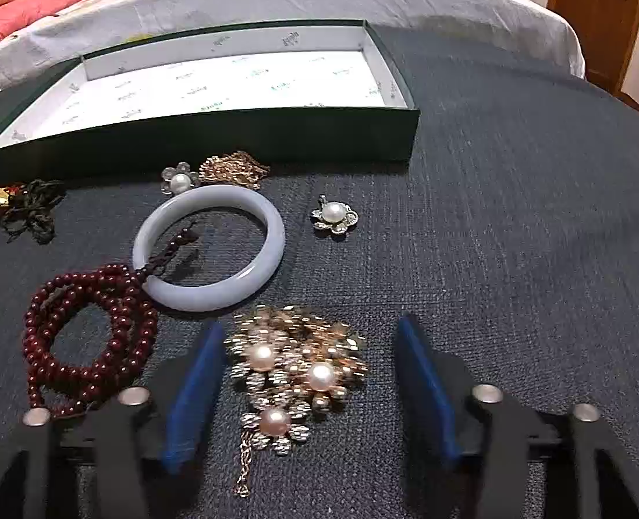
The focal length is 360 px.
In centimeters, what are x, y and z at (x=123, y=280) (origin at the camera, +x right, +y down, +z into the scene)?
(-7.6, 0.9, 12.3)

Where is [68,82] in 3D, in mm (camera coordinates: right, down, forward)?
(-274, -189, 283)

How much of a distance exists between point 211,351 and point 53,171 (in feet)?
0.606

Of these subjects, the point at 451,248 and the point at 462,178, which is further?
the point at 462,178

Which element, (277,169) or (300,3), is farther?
(300,3)

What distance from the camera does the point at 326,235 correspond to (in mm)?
158

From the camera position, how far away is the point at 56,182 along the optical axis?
0.571 feet

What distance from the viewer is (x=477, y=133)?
21.9cm

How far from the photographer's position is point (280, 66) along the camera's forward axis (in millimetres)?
292

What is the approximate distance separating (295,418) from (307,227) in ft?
0.282

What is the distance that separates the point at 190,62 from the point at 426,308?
338mm

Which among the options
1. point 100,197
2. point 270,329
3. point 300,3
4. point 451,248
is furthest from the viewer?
point 300,3

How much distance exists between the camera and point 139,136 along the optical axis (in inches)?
6.69

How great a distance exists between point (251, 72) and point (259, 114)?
153 millimetres

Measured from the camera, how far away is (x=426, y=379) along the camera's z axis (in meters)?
0.088

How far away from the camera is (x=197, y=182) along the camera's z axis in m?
0.173

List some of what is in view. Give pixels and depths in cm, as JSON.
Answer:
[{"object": "dark grey woven tablecloth", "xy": [539, 253], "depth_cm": 15.0}]

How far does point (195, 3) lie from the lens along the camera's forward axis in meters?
0.479
